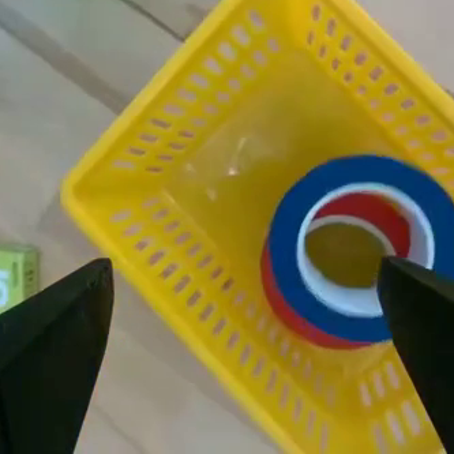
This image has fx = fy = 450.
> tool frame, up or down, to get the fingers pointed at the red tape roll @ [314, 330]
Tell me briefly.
Shift down.
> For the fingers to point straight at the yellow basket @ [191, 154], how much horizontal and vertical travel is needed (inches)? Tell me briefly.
Adjust 0.9 in to the left and 0.3 in up.
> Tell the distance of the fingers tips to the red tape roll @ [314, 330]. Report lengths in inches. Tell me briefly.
Around 2.5 in to the red tape roll @ [314, 330].
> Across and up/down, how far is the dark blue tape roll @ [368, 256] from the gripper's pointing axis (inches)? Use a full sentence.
It's 2.2 in to the right and 1.2 in down in the gripper's frame.
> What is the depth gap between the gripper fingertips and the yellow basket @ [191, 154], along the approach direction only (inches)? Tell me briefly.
Something like 4.0 in.
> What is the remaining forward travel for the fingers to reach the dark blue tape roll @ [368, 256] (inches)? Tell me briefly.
It's 3.0 in.
